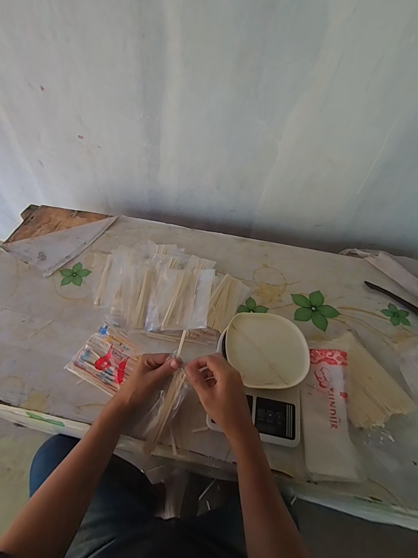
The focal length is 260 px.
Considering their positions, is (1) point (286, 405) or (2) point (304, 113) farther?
(2) point (304, 113)

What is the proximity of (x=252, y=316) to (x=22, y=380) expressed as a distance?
466 mm

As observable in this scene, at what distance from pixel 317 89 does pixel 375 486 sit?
0.798 m

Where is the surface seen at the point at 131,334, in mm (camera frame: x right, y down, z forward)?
(-166, 119, 549)

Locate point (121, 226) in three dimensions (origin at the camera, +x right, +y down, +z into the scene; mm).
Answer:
(-261, -157, 773)

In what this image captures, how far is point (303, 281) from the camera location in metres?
0.676

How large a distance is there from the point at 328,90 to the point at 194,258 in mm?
504

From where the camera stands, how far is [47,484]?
1.153 feet

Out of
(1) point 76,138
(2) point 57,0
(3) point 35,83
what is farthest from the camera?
(1) point 76,138

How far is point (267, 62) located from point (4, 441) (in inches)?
58.96

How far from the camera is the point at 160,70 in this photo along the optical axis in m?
0.659

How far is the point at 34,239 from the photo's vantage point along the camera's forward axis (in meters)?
0.713

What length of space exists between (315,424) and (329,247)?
653 mm

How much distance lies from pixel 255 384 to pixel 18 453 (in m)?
1.052

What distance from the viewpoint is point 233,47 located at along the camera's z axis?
23.74 inches

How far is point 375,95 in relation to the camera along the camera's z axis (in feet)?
2.045

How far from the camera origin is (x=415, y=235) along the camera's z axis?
86.0cm

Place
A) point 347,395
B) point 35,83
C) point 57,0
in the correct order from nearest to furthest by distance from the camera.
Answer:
point 347,395
point 57,0
point 35,83

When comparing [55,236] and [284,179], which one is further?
[284,179]

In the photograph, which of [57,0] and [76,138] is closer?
[57,0]

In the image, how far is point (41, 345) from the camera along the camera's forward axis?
0.535 metres

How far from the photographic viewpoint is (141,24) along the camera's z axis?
1.954 ft

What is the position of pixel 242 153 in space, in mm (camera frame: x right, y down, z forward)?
(96, -369, 779)
